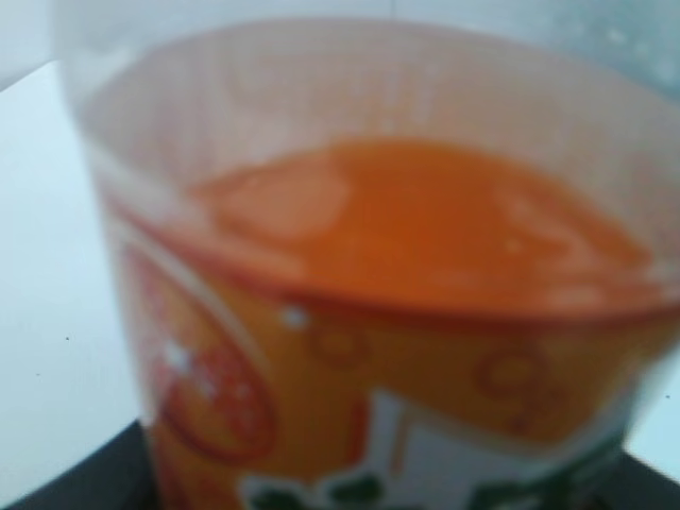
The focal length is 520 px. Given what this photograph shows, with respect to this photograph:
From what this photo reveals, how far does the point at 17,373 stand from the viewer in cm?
19.8

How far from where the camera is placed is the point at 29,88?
361 mm

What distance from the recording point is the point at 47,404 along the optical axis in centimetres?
18.8

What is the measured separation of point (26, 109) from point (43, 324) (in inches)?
7.53

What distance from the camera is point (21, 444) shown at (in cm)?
17.6

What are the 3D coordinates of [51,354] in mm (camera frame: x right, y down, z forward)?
(-112, 45, 205)

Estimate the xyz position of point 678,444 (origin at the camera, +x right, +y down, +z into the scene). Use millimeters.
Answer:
(112, 69, 174)

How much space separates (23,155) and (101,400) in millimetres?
190

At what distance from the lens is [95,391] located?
0.632 ft

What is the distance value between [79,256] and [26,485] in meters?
0.11

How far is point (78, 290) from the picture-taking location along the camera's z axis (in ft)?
0.76

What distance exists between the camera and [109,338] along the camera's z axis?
0.691 feet

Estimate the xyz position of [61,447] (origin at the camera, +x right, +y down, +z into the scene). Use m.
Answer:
(-0.093, 0.070, 0.176)

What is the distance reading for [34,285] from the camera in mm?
234

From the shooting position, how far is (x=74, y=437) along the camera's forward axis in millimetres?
179

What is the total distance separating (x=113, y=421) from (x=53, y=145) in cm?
20.3
